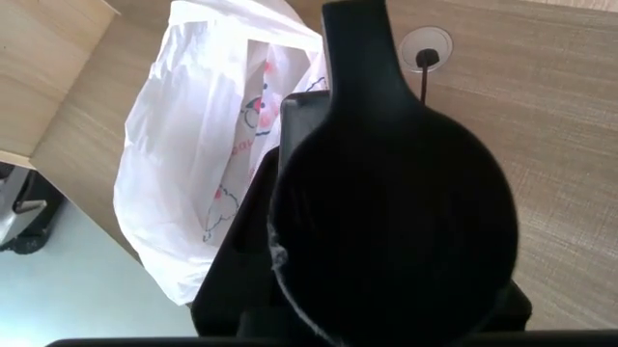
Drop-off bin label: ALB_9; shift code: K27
the bag at pixel (194,164) or the point at (82,160) nearer to camera Answer: The bag at pixel (194,164)
If I'm looking through this camera, how far away is the point at (567,107)? Round it. Answer: ~30 cm
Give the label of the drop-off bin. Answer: ALB_9
Estimate the distance between the camera and the point at (80,261). Round it. Answer: ~144 cm
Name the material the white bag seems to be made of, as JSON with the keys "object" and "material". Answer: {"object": "white bag", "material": "thin plastic"}
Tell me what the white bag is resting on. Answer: a wood-grain surface
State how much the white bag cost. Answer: The photo can't show what the bag cost, so I can't tell.
